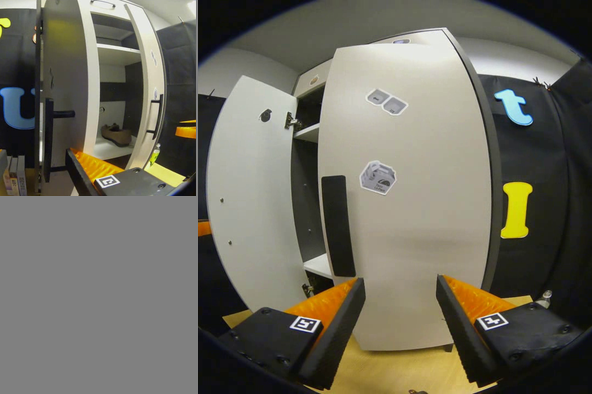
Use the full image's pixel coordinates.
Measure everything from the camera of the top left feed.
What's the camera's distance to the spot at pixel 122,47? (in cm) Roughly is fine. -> Approximately 52 cm
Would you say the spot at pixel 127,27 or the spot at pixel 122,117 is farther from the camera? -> The spot at pixel 122,117
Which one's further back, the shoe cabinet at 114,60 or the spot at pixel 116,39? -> The spot at pixel 116,39
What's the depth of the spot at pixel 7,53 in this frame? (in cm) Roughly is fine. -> Approximately 65 cm
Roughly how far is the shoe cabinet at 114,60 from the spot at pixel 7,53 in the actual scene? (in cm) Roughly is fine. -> Approximately 68 cm
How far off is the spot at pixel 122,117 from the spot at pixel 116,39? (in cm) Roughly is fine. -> Approximately 55 cm
